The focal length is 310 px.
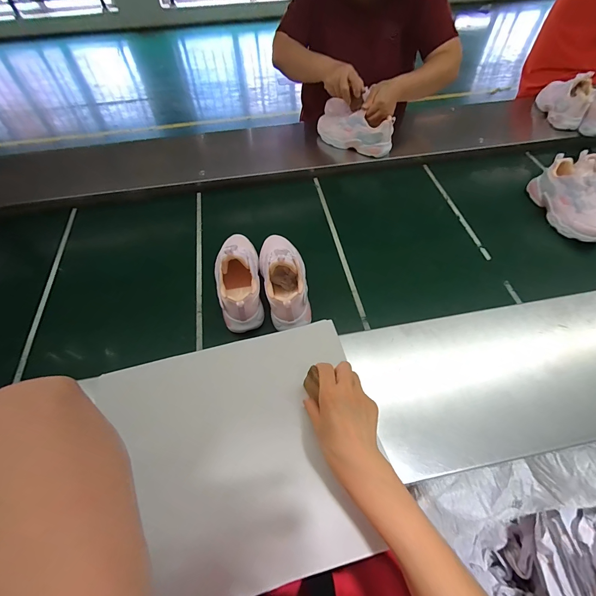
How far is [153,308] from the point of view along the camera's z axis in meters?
1.410

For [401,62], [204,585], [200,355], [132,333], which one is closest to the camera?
[204,585]

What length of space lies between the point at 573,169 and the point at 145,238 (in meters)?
1.319

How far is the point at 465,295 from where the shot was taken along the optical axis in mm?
642

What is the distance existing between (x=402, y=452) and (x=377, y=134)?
0.734 m

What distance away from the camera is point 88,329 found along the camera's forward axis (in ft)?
4.212

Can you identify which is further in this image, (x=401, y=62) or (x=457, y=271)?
(x=401, y=62)

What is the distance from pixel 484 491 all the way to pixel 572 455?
164mm

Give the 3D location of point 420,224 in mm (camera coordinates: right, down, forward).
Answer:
(300, -181, 768)

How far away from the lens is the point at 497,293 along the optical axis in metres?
0.634

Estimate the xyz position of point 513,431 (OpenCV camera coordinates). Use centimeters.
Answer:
(31.8, 19.7, 46.2)

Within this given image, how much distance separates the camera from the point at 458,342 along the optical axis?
549mm

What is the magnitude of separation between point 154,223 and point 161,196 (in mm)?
134

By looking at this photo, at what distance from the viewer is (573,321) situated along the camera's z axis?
1.844 ft

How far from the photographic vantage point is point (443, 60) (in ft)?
2.583

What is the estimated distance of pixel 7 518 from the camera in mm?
162

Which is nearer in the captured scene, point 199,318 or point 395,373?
point 395,373

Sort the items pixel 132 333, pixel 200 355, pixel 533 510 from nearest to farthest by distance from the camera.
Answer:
pixel 200 355, pixel 533 510, pixel 132 333

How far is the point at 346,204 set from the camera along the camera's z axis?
80.2 cm

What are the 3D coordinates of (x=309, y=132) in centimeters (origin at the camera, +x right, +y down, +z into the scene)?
(3.9, -58.1, 109.6)

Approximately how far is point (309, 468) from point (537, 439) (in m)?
0.339

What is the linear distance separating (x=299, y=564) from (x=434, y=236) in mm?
676

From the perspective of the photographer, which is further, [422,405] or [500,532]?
[500,532]
